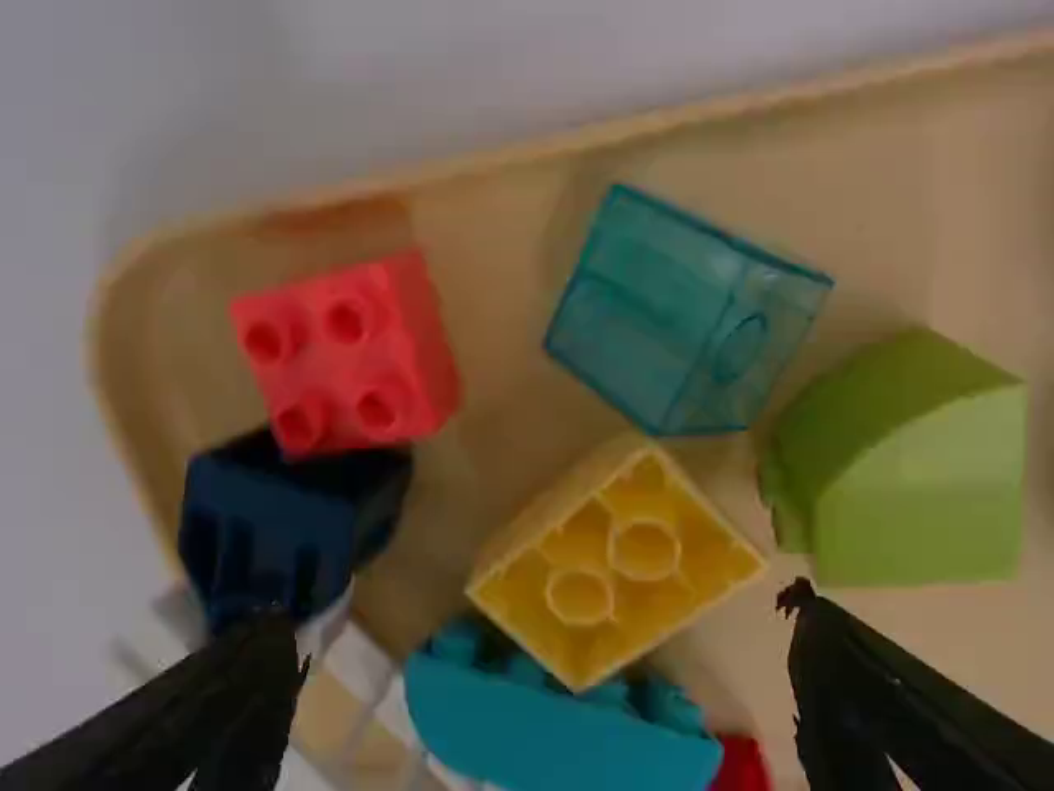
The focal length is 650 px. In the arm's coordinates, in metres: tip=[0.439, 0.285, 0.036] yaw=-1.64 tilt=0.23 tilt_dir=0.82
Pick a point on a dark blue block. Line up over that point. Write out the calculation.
Dark blue block: at (272, 528)
Where the gripper would land: (571, 540)
Offset right in the picture ~ -0.055 m
Offset up in the picture ~ 0.003 m
Picture right, in the arm's axes = (cos(yaw), sin(yaw)) = (cos(-1.64), sin(-1.64)) = (-0.069, -0.998)
Picture up, in the arm's axes = (-sin(yaw), cos(yaw)) = (0.998, -0.069)
Move = offset right * picture right + offset up * picture up = -0.055 * (-0.069, -0.998) + 0.003 * (0.998, -0.069) = (0.007, 0.055) m
Goal = tip + move = (0.439, 0.285) + (0.007, 0.055) = (0.446, 0.340) m
Distance to move = sqrt(0.007**2 + 0.055**2) = 0.055 m
Already lined up (within 0.02 m)? 0.055 >= 0.02, so no
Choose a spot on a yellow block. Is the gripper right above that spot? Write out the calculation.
Yellow block: at (618, 561)
Where the gripper would land: (571, 540)
Offset right in the picture ~ 0.009 m
Offset up in the picture ~ -0.002 m
Picture right, in the arm's axes = (cos(yaw), sin(yaw)) = (cos(-1.64), sin(-1.64)) = (-0.069, -0.998)
Picture up, in the arm's axes = (-sin(yaw), cos(yaw)) = (0.998, -0.069)
Move = offset right * picture right + offset up * picture up = 0.009 * (-0.069, -0.998) + (-0.002) * (0.998, -0.069) = (-0.003, -0.009) m
Goal = tip + move = (0.439, 0.285) + (-0.003, -0.009) = (0.436, 0.276) m
Distance to move = sqrt((-0.003)**2 + (-0.009)**2) = 0.009 m
Lined up (within 0.02 m)? 0.009 < 0.02, so yes
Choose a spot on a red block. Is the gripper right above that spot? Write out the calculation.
Red block: at (349, 351)
Where the gripper would land: (571, 540)
Offset right in the picture ~ -0.041 m
Offset up in the picture ~ 0.034 m
Picture right, in the arm's axes = (cos(yaw), sin(yaw)) = (cos(-1.64), sin(-1.64)) = (-0.069, -0.998)
Picture up, in the arm's axes = (-sin(yaw), cos(yaw)) = (0.998, -0.069)
Move = offset right * picture right + offset up * picture up = -0.041 * (-0.069, -0.998) + 0.034 * (0.998, -0.069) = (0.037, 0.039) m
Goal = tip + move = (0.439, 0.285) + (0.037, 0.039) = (0.476, 0.324) m
Distance to move = sqrt(0.037**2 + 0.039**2) = 0.054 m
Lined up (within 0.02 m)? 0.054 >= 0.02, so no
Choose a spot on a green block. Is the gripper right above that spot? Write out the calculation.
Green block: at (906, 463)
Where the gripper would land: (571, 540)
Offset right in the picture ~ 0.054 m
Offset up in the picture ~ 0.022 m
Picture right, in the arm's axes = (cos(yaw), sin(yaw)) = (cos(-1.64), sin(-1.64)) = (-0.069, -0.998)
Picture up, in the arm's axes = (-sin(yaw), cos(yaw)) = (0.998, -0.069)
Move = offset right * picture right + offset up * picture up = 0.054 * (-0.069, -0.998) + 0.022 * (0.998, -0.069) = (0.018, -0.055) m
Goal = tip + move = (0.439, 0.285) + (0.018, -0.055) = (0.457, 0.230) m
Distance to move = sqrt(0.018**2 + (-0.055)**2) = 0.058 m
Lined up (within 0.02 m)? 0.058 >= 0.02, so no
